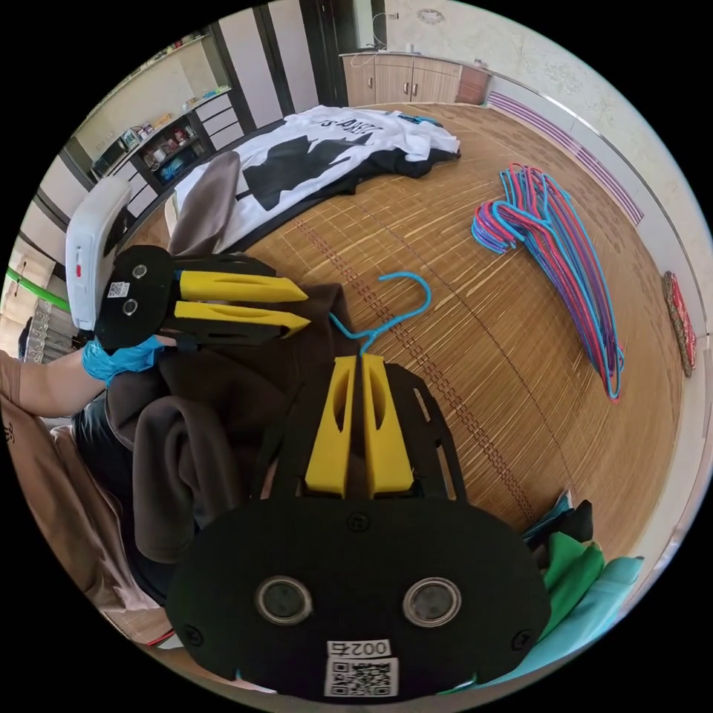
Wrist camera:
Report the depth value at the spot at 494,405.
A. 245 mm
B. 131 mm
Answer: A
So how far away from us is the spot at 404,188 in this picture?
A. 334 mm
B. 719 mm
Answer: A
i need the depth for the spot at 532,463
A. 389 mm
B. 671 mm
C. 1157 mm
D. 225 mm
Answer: D
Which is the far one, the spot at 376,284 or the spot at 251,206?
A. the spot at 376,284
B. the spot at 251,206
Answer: B
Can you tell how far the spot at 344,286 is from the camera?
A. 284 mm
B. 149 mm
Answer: A
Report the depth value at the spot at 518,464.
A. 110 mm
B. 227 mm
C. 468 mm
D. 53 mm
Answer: B
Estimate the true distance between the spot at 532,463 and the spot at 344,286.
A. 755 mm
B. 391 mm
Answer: B
